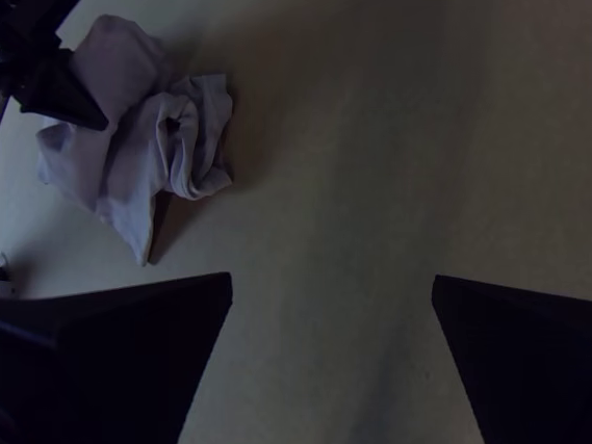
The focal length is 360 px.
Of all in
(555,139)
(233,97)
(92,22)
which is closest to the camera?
(555,139)

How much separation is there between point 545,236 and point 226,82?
33.2 centimetres

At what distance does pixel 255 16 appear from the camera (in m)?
0.347

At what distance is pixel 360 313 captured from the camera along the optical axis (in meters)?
0.276

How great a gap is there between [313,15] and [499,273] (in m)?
0.301

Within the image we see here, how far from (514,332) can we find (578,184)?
0.246 m

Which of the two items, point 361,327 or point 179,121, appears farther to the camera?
point 179,121

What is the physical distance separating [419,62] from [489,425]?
0.291 meters

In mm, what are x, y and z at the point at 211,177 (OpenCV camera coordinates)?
(-78, -40, 322)

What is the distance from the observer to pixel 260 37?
0.339 meters

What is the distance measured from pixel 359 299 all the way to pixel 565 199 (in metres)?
0.187

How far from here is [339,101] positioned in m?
0.301

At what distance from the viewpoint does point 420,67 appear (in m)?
0.278

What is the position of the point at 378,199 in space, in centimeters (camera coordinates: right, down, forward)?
(6.5, -1.8, 28.0)

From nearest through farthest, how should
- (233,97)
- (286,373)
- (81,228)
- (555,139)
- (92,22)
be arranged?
(555,139)
(286,373)
(233,97)
(81,228)
(92,22)

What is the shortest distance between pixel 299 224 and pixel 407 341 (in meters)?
0.131

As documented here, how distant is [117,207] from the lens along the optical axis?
14.40 inches

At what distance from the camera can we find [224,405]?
310mm

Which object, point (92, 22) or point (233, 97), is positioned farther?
point (92, 22)

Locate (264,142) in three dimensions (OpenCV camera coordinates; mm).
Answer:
(-29, -72, 322)

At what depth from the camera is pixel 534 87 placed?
0.788ft

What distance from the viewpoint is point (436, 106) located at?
0.270 m
